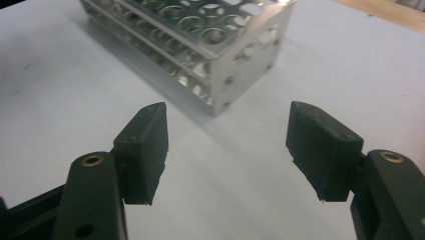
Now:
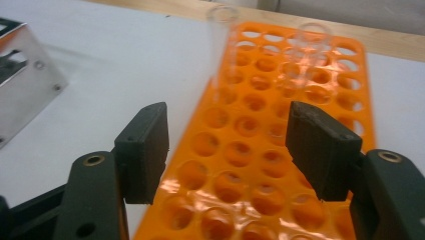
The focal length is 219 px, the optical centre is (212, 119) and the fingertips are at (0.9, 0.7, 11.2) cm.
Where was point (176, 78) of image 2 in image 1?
[393, 91]
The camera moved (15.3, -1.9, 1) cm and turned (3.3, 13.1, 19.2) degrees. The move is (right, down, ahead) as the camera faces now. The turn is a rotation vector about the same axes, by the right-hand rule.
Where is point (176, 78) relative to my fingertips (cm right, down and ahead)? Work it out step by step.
Same point in image 1: (393, 91)
Lens distortion: small
With the camera's turn undone = (393, 91) rotated by (-3.3, -13.1, -19.2) degrees = (307, 64)
Disparity in x = 307 − 176 = 131 px
Pixels from centre = 307 − 212 = 95 px
Depth = (focal length × move right − pixels from centre × move ahead) ÷ disparity = (219 × 15.3 − 95 × 1) ÷ 131 = (3350.7 − 95) ÷ 131 = 3255.7 ÷ 131 = 24.9 cm
Right of the camera = (x − centre x) × depth ÷ focal length = (176 − 212) × 24.9 ÷ 219 = -4.1 cm
Down from the camera = (y − centre y) × depth ÷ focal length = (78 − 119) × 24.9 ÷ 219 = -4.7 cm
From the fingertips = (right, down, depth) − fingertips = (-4.1, -4.7, 24.9) − (0.9, 0.7, 11.2) = (-5.0, -5.4, 13.7) cm
Is that point where the fingertips would close? no
